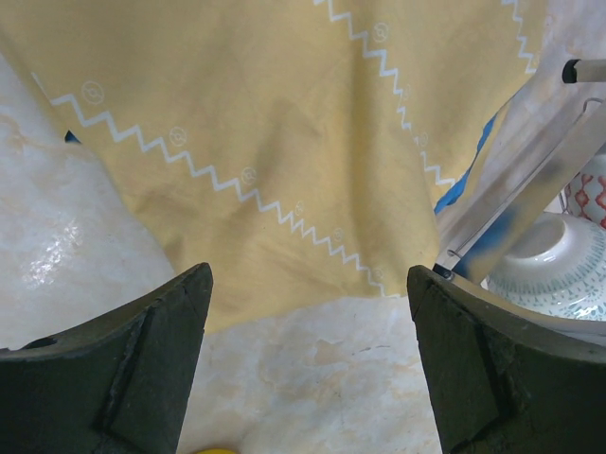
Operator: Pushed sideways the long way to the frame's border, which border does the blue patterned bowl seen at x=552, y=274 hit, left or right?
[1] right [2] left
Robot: 2
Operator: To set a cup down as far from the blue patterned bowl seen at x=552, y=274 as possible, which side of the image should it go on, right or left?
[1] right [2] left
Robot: 2
